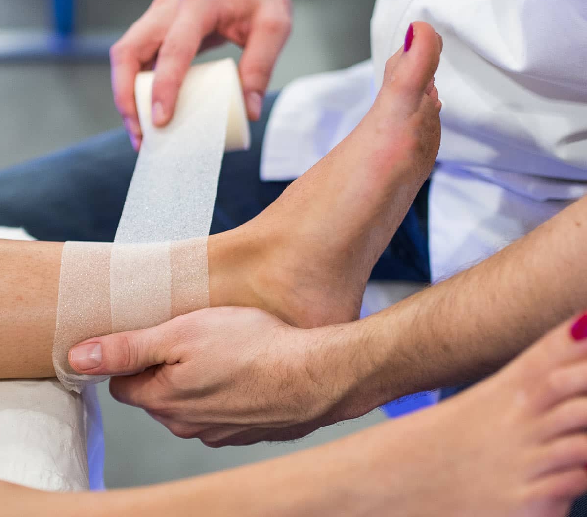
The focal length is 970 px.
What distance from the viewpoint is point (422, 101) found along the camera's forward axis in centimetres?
80

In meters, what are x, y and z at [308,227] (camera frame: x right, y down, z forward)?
(0.01, -0.03, 0.81)

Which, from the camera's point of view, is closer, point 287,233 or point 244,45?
point 287,233

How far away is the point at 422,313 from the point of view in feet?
2.38

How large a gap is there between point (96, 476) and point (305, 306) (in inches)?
10.1

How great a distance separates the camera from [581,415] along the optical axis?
57cm

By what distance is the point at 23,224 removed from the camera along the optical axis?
1.02 meters

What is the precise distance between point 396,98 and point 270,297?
0.64 ft

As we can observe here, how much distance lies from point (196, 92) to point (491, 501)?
57cm

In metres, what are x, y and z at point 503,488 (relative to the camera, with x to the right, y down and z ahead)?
(0.12, 0.14, 0.57)

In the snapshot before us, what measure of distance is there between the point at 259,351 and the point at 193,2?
1.44 ft

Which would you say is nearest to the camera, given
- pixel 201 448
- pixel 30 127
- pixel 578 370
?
pixel 578 370

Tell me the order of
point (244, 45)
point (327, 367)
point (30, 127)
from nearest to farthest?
point (327, 367) → point (244, 45) → point (30, 127)

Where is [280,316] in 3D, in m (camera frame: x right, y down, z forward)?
(-0.01, 0.05, 0.83)

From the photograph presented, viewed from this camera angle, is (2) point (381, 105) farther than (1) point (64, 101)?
No

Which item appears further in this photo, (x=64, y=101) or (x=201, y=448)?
(x=64, y=101)

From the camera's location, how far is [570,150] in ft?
2.73

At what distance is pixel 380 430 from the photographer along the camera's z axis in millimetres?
621

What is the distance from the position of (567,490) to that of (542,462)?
2 centimetres

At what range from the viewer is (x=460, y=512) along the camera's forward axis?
0.59m

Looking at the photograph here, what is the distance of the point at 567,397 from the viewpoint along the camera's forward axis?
577mm

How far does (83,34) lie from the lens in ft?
8.16

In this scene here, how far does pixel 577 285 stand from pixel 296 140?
0.42m
